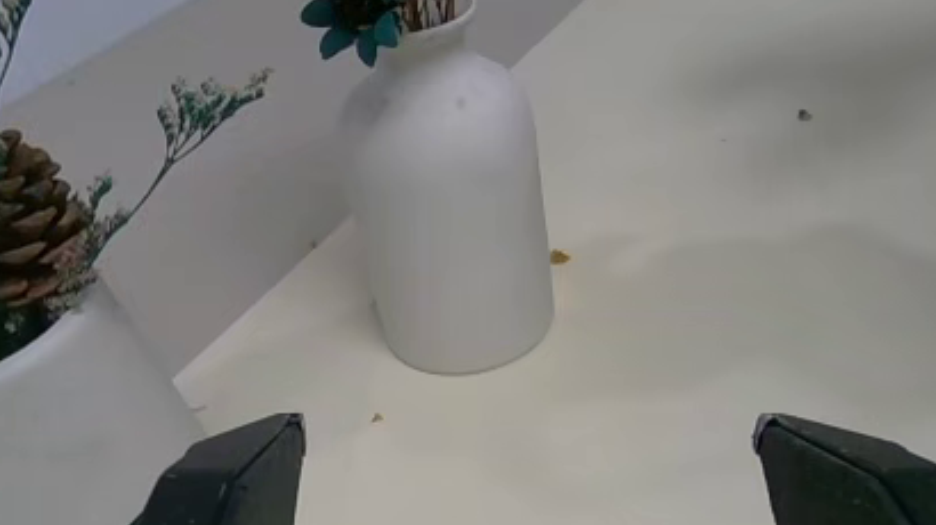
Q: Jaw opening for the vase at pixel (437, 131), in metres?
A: roughly 0.072 metres
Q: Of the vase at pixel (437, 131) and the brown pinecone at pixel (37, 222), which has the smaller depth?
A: The brown pinecone.
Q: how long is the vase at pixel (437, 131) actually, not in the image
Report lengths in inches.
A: Around 5.2 inches long.
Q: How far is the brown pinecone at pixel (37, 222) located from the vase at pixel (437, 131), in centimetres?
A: Around 15.2 centimetres, point to point.
